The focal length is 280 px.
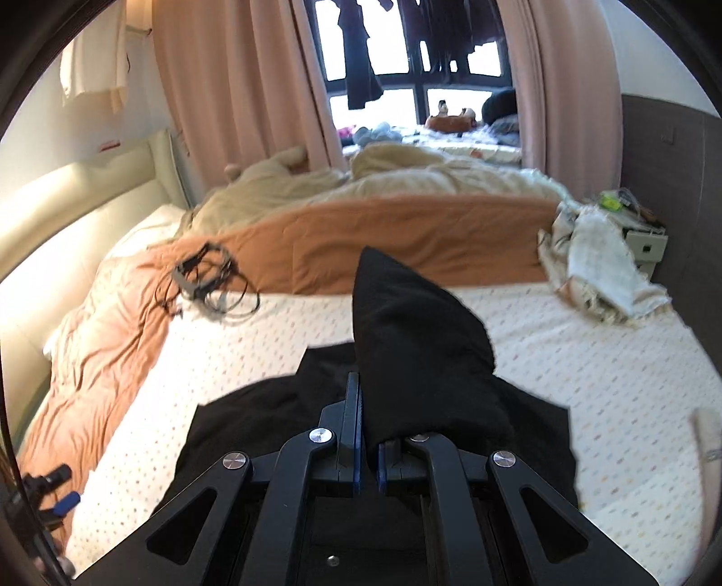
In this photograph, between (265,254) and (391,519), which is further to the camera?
(265,254)

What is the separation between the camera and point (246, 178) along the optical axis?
3.674 ft

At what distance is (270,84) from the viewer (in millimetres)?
935

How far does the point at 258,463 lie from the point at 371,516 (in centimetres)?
23.0

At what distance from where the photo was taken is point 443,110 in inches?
65.69

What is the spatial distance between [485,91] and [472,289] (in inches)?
82.88

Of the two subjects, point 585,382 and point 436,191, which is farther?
point 436,191

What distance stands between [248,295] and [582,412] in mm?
670

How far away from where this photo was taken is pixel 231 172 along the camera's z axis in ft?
3.696

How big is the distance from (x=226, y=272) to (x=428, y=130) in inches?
68.37

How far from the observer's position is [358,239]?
0.602 metres

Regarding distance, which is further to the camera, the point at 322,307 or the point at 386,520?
the point at 322,307

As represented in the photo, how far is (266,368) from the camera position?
1.494ft

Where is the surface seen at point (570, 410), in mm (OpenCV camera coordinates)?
(291, 142, 297)

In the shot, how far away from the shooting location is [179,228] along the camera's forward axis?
1.014 metres

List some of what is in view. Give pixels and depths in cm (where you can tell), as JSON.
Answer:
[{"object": "crumpled cream cloth", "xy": [590, 265], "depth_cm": 46.0}, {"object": "sheet", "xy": [608, 369]}, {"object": "black garment", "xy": [405, 324]}]

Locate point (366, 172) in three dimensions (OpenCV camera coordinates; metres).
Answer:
(0.000, -0.474, 0.870)

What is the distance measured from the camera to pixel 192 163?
1.177 metres
